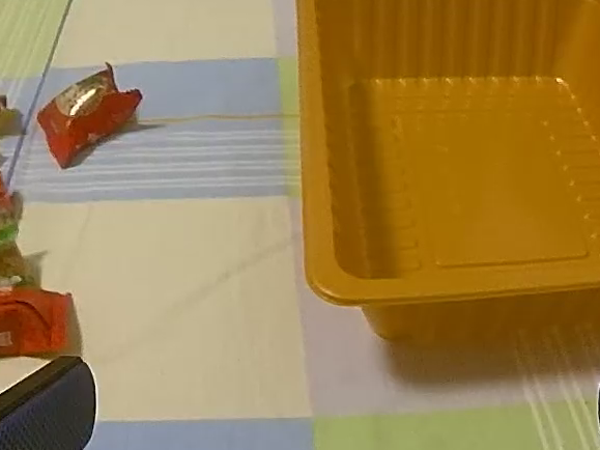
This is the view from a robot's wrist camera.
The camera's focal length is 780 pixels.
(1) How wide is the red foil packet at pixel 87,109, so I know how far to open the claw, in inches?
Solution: about 1.6 in
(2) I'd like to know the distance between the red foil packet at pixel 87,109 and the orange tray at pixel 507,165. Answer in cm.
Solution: about 25.9 cm
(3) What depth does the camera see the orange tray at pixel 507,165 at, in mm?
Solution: about 462 mm
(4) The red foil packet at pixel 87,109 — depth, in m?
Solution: about 0.461 m
